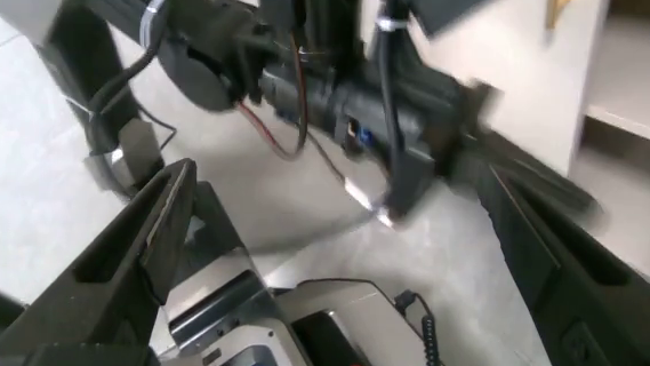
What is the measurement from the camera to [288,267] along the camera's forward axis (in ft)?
3.594

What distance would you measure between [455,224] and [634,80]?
51.5 cm

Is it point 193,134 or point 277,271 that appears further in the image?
point 277,271

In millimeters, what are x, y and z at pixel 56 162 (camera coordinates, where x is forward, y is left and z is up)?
(646, 479, 36)

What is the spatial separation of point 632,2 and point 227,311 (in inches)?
32.30

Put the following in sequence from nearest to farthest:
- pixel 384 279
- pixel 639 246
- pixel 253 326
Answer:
pixel 253 326 → pixel 639 246 → pixel 384 279

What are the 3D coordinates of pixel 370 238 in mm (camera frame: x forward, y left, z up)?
(1051, -126, -155)

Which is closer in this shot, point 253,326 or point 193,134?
point 253,326

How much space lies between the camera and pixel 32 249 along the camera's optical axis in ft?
2.279

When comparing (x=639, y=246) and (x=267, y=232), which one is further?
(x=267, y=232)

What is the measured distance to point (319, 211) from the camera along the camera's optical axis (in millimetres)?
1060

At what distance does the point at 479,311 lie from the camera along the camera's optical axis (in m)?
0.834

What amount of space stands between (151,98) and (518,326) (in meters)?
0.874

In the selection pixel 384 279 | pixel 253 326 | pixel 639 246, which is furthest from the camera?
pixel 384 279

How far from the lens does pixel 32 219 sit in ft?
2.191

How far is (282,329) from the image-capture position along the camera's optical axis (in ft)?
1.592

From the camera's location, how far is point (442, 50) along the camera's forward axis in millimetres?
751

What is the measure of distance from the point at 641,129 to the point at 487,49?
0.843ft

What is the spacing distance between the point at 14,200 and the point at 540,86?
91.3cm

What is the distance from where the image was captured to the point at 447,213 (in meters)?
1.010

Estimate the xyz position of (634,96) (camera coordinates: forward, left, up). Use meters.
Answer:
(0.531, -0.429, 0.120)

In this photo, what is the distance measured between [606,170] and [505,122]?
0.807 ft

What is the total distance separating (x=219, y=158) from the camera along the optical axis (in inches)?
32.47
